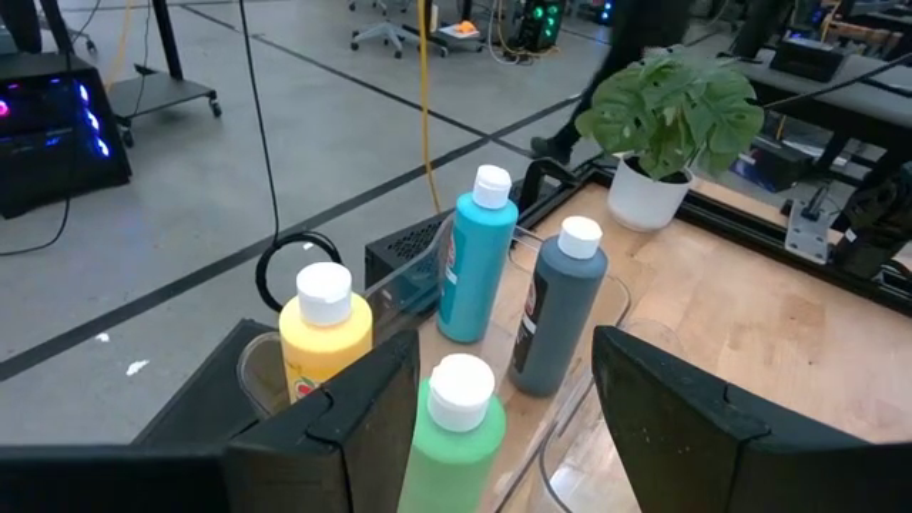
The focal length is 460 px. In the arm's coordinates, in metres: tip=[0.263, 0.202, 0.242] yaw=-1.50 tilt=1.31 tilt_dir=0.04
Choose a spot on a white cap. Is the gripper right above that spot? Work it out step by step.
White cap: pixel (463, 375)
Going straight down, the gripper lands: below the picture
Error right in the picture ≈ 0.001 m
Error up in the picture ≈ 0.056 m
Picture right, in the arm's axes = (cos(yaw), sin(yaw)) = (cos(-1.50), sin(-1.50)) = (0.071, -0.997)
Picture up, in the arm's axes = (-sin(yaw), cos(yaw)) = (0.997, 0.071)
Move = error right · picture right + error up · picture up = 0.001 · (0.071, -0.997) + 0.056 · (0.997, 0.071) = (0.056, 0.003) m
Target = tip + move = (0.263, 0.202) + (0.056, 0.003) = (0.319, 0.205) m
Length of the move = √(0.056² + 0.003²) = 0.056 m
Lined up (within 0.02 m)? 0.056 ≥ 0.02, so no
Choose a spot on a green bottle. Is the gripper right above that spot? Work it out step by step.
Green bottle: pixel (460, 425)
Going straight down, the gripper lands: below the picture
Error right in the picture ≈ 0.002 m
Error up in the picture ≈ 0.045 m
Picture right, in the arm's axes = (cos(yaw), sin(yaw)) = (cos(-1.50), sin(-1.50)) = (0.071, -0.997)
Picture up, in the arm's axes = (-sin(yaw), cos(yaw)) = (0.997, 0.071)
Move = error right · picture right + error up · picture up = 0.002 · (0.071, -0.997) + 0.045 · (0.997, 0.071) = (0.045, 0.001) m
Target = tip + move = (0.263, 0.202) + (0.045, 0.001) = (0.308, 0.203) m
Length of the move = √(0.045² + 0.001²) = 0.045 m
Lined up (within 0.02 m)? 0.045 ≥ 0.02, so no
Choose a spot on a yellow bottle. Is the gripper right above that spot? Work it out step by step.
Yellow bottle: pixel (324, 318)
Going straight down, the gripper lands: below the picture
Error right in the picture ≈ -0.069 m
Error up in the picture ≈ 0.097 m
Picture right, in the arm's axes = (cos(yaw), sin(yaw)) = (cos(-1.50), sin(-1.50)) = (0.071, -0.997)
Picture up, in the arm's axes = (-sin(yaw), cos(yaw)) = (0.997, 0.071)
Move = error right · picture right + error up · picture up = -0.069 · (0.071, -0.997) + 0.097 · (0.997, 0.071) = (0.092, 0.076) m
Target = tip + move = (0.263, 0.202) + (0.092, 0.076) = (0.355, 0.278) m
Length of the move = √(0.092² + 0.076²) = 0.119 m
Lined up (within 0.02 m)? 0.119 ≥ 0.02, so no
